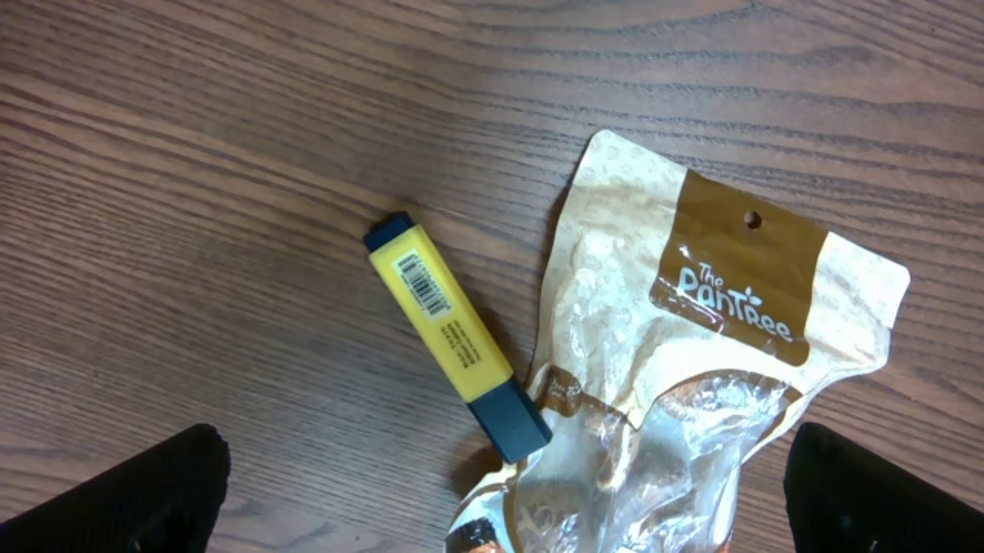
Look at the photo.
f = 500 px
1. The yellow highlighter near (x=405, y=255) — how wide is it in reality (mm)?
24 mm
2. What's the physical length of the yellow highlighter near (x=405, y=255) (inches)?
4.6 in
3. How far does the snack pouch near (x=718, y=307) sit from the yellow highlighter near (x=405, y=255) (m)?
0.127 m
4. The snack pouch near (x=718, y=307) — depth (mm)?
196 mm
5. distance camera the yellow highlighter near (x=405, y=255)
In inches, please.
8.0 in
